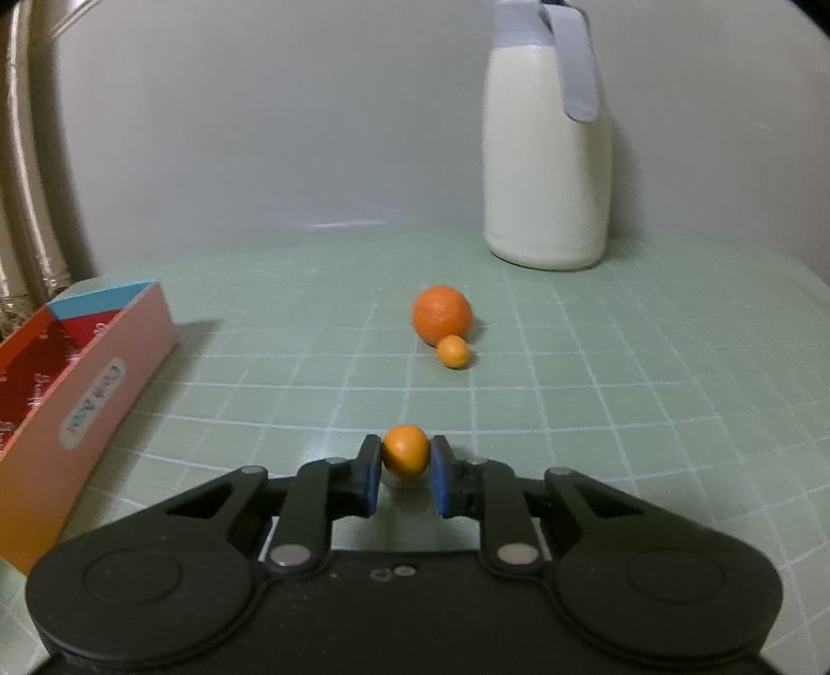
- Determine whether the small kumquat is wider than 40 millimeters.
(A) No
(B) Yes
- (A) No
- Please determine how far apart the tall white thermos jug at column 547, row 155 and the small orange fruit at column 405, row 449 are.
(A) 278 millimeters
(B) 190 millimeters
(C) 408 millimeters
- (A) 278 millimeters
